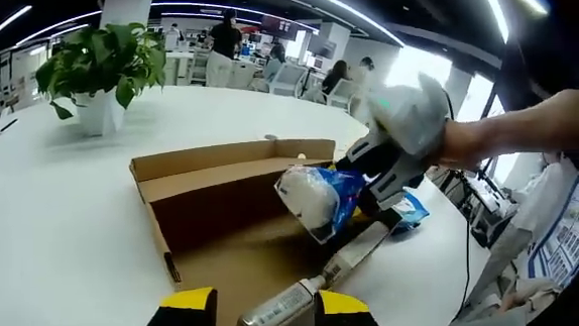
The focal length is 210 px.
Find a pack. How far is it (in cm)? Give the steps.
Location: (317, 198)
Edges: (302, 166), (349, 219)
Size in the image = √((349 − 302)² + (219 − 166)²) = 71 px
True size ≈ 7.7 cm
Depth = focal length × true size ÷ size in the image = 210 × 7.7 ÷ 71 = 22.8 cm
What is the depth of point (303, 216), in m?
0.220
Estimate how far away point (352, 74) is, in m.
2.785
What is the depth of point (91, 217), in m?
0.241
